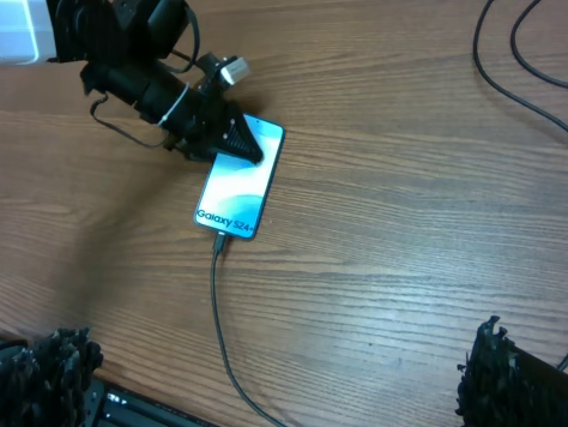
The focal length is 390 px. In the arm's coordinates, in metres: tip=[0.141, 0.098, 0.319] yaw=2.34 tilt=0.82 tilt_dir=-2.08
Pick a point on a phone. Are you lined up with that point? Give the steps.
Phone: pixel (235, 191)
Spot straight below the gripper: (380, 350)
Gap right in the image ≈ -0.162 m
Gap up in the image ≈ 0.189 m
Image right, in the arm's axes = (cos(yaw), sin(yaw)) = (cos(2.34), sin(2.34)) = (-0.696, 0.718)
Image up, in the arm's axes = (-sin(yaw), cos(yaw)) = (-0.718, -0.696)
Move = gap right × image right + gap up × image up = -0.162 × (-0.696, 0.718) + 0.189 × (-0.718, -0.696) = (-0.023, -0.248) m
New position = tip + move = (0.141, 0.098) + (-0.023, -0.248) = (0.118, -0.150) m
Distance to move = √((-0.023)² + (-0.248)²) = 0.249 m
Lined up (within 0.02 m)? 0.249 ≥ 0.02, so no
